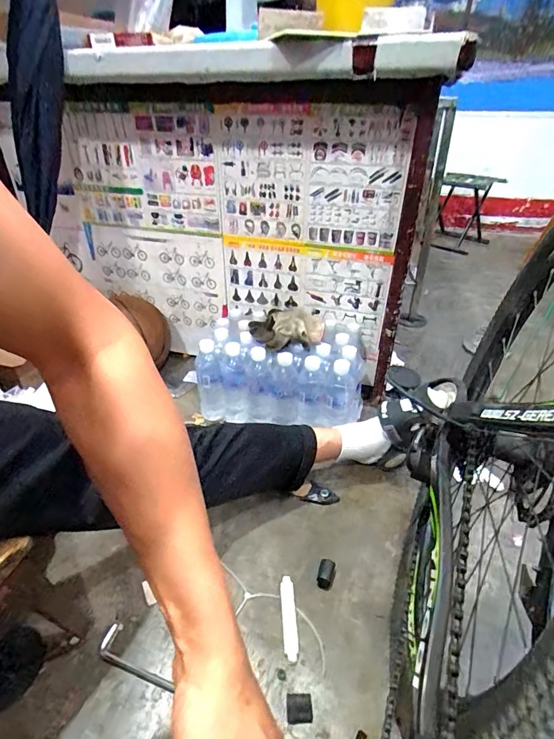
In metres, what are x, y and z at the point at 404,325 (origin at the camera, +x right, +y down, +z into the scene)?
(0.476, -0.164, 1.523)

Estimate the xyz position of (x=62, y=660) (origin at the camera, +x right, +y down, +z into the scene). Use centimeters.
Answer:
(-31.5, 42.8, 59.8)

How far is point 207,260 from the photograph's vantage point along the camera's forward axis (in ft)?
3.529

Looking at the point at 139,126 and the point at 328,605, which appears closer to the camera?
the point at 328,605

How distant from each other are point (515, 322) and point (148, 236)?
2.915 ft

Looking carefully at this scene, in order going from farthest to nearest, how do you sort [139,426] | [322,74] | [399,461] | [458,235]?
1. [458,235]
2. [399,461]
3. [322,74]
4. [139,426]

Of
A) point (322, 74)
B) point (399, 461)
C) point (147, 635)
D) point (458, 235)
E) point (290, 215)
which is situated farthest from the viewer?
point (458, 235)

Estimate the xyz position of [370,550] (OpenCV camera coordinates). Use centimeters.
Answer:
(16.9, 32.8, 73.9)

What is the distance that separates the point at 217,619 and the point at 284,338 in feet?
2.168

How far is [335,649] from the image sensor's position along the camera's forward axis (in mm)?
603

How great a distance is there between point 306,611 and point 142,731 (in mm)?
269

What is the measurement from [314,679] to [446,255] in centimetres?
218.0

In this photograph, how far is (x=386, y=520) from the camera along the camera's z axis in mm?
798

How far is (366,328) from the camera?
1.045m

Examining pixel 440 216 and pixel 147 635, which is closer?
pixel 147 635

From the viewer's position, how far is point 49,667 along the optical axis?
1.934 ft

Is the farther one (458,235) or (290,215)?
(458,235)

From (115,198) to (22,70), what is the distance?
0.307m

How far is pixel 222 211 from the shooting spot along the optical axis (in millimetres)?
991

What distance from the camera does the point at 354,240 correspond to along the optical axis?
94.9 centimetres

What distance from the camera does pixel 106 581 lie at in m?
0.688

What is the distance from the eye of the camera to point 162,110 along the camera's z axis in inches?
35.47

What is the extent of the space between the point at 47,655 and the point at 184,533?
0.522m
